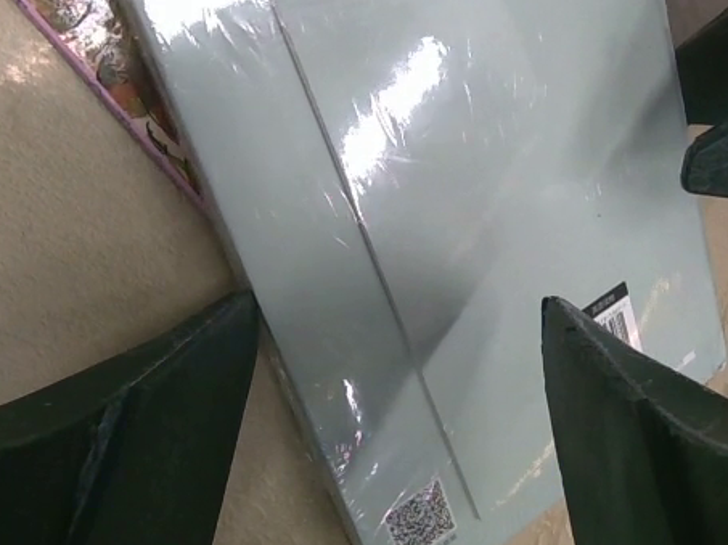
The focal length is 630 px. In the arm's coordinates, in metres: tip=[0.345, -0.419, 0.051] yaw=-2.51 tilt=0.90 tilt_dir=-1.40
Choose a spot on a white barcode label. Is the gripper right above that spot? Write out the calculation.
White barcode label: at (613, 311)
Where the gripper would land: (383, 301)
Gap right in the image ≈ 0.080 m
Gap up in the image ≈ -0.011 m
Image right, in the arm's axes = (cos(yaw), sin(yaw)) = (cos(-2.51), sin(-2.51)) = (-0.807, -0.590)
Image up, in the arm's axes = (-sin(yaw), cos(yaw)) = (0.590, -0.807)
Move = gap right × image right + gap up × image up = 0.080 × (-0.807, -0.590) + (-0.011) × (0.590, -0.807) = (-0.071, -0.038) m
New position = tip + move = (0.345, -0.419) + (-0.071, -0.038) = (0.274, -0.457) m
Length of the move = √((-0.071)² + (-0.038)²) = 0.081 m
Lined up (within 0.02 m)? 0.081 ≥ 0.02, so no
